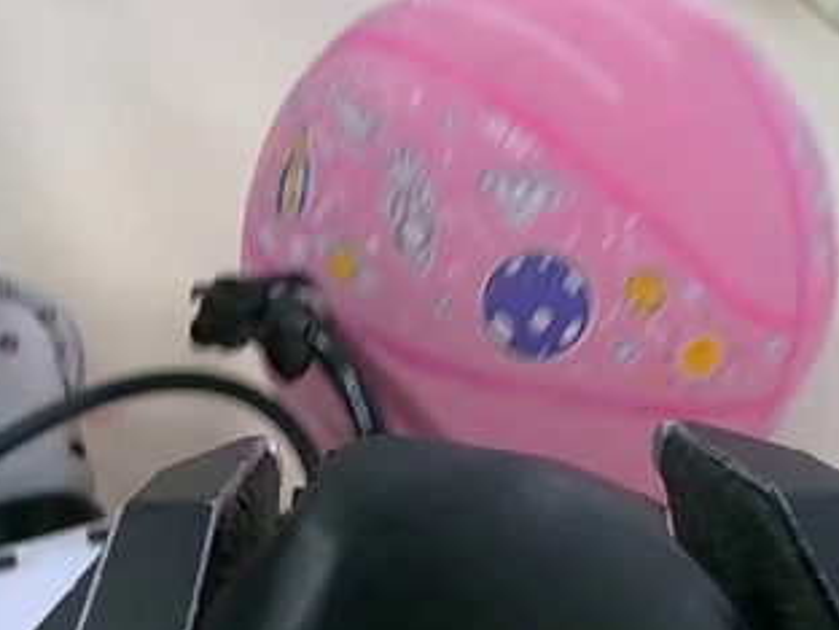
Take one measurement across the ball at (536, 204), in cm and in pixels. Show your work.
Real size ≈ 16.2 cm
Opposite edges: (266, 137), (838, 279)
Apparent size = √((838 - 266)² + (279 - 137)²) = 589 px
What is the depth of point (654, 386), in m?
0.26
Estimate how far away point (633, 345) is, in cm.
25.0
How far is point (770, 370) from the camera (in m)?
0.27
